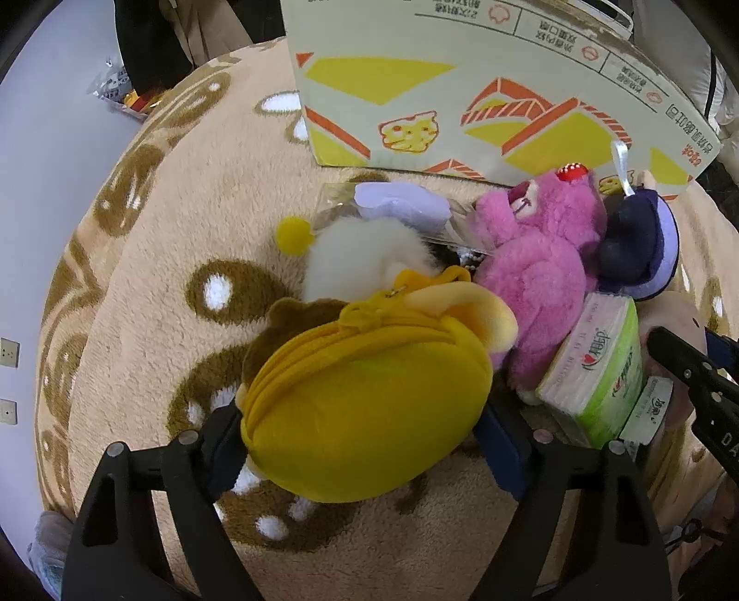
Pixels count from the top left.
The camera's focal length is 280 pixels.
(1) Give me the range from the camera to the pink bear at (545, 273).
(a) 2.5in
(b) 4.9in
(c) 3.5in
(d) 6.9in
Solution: c
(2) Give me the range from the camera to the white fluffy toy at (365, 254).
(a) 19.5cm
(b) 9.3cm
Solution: b
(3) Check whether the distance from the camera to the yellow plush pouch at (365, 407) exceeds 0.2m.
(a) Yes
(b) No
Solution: b
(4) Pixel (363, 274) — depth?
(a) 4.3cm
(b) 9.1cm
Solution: b
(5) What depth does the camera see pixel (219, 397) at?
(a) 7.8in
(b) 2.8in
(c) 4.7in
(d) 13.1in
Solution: c
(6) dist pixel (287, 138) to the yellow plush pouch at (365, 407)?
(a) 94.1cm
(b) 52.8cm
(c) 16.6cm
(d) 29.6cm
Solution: c
